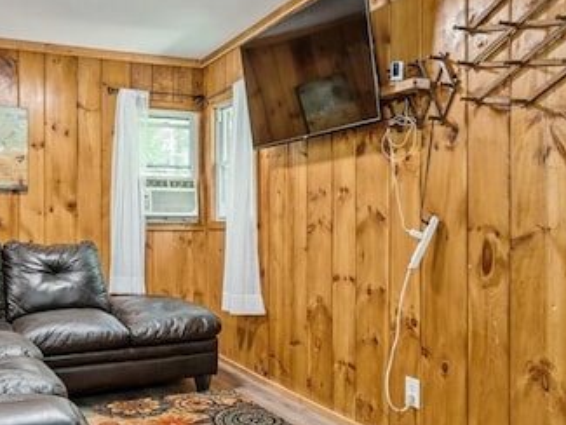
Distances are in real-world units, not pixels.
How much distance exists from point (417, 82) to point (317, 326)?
1.46 m

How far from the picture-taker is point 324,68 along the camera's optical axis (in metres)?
3.00

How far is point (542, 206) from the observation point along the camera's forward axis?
7.29 ft

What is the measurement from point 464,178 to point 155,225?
265cm

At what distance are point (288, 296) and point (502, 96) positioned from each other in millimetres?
1786

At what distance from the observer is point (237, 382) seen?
3.82m

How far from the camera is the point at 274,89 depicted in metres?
3.43

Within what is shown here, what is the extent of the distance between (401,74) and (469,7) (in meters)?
0.36

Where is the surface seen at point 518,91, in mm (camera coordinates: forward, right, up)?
(2305, 825, 431)

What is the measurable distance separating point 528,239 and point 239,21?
7.96ft

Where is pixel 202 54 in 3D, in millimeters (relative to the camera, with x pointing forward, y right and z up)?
(4614, -649, 1242)

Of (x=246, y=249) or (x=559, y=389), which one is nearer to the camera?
(x=559, y=389)

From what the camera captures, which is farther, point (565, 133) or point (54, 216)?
point (54, 216)

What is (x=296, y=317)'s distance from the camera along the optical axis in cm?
356

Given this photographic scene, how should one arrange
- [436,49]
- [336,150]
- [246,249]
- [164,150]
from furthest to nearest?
1. [164,150]
2. [246,249]
3. [336,150]
4. [436,49]

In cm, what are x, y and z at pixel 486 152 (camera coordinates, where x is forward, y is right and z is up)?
(242, 76, 22)

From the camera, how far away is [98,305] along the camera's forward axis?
3629mm

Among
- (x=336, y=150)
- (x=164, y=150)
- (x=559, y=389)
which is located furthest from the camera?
(x=164, y=150)

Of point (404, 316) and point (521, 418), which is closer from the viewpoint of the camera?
point (521, 418)

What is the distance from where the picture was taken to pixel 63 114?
13.9ft

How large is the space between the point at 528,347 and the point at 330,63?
155cm

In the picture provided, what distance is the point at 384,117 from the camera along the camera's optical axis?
2.88 meters

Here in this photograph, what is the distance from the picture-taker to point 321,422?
3111 millimetres
